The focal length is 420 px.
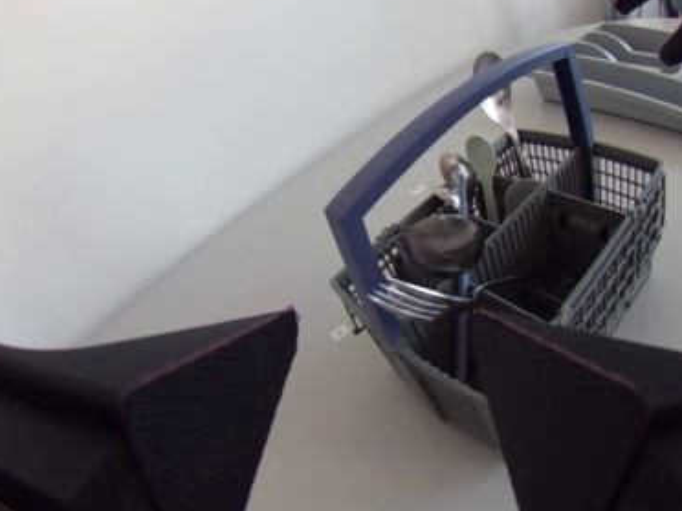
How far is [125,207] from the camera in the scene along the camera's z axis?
0.629 metres

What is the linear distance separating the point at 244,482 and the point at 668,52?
0.249 m

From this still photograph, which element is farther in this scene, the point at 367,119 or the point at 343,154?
the point at 367,119

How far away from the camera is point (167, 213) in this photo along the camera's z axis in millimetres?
670

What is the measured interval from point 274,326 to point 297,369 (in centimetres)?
32.8

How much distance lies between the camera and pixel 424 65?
80.1 cm

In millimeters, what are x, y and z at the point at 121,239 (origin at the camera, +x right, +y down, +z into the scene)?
(-376, -19, 643)

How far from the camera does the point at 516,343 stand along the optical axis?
0.082 m

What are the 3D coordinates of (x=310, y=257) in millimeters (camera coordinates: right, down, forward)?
(-40, 3, 543)

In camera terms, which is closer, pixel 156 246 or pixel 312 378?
pixel 312 378

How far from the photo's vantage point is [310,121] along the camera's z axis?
0.735 m

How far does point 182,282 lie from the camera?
2.103ft

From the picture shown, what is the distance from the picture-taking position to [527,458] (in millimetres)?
76

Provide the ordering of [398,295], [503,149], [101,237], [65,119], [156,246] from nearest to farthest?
[398,295], [503,149], [65,119], [101,237], [156,246]

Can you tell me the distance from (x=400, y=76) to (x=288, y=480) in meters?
0.747

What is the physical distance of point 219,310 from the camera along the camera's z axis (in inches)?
21.35

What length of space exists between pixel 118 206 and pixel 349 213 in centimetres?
57.8

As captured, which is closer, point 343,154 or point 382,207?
point 382,207

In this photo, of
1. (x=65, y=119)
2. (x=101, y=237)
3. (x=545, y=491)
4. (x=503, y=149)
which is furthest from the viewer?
(x=101, y=237)

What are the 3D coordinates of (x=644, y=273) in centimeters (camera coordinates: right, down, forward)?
(23.9, 2.1, 26.7)

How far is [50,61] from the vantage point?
476 millimetres

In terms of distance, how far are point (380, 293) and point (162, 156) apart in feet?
1.826

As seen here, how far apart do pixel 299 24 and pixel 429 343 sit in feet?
2.040
